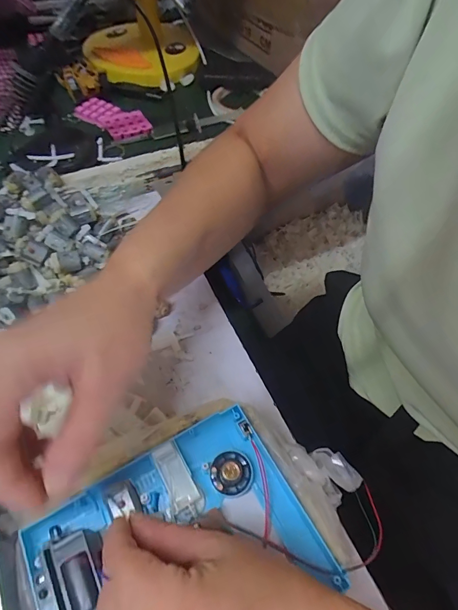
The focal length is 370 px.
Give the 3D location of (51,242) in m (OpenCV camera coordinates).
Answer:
(-0.179, -0.064, 0.376)

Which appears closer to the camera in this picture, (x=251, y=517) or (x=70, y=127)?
(x=251, y=517)

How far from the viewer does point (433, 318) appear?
0.231m

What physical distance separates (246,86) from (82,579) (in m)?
0.629

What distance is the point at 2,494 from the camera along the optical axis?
0.551ft

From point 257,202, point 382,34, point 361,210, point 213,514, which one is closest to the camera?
point 382,34

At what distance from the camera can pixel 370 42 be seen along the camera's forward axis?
22.1 cm

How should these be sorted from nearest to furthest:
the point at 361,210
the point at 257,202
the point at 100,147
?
1. the point at 257,202
2. the point at 100,147
3. the point at 361,210

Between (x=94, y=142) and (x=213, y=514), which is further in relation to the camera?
(x=94, y=142)

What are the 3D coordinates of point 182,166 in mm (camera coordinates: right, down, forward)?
(-61, -181, 483)

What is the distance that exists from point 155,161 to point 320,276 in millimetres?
694

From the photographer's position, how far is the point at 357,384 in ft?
1.275

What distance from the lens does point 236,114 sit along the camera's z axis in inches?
21.77

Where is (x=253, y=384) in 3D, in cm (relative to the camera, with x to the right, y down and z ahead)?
(2.2, 7.2, 33.7)

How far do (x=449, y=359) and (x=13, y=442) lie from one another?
24.9 centimetres

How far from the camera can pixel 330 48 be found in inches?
9.81

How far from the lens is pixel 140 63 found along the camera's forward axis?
57.7 centimetres

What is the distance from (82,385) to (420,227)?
21.4 cm

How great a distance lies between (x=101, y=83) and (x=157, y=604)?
2.099ft

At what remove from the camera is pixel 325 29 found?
25.9 centimetres

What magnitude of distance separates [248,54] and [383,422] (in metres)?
0.665

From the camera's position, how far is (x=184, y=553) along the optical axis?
0.634 ft

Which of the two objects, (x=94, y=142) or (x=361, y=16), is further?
(x=94, y=142)
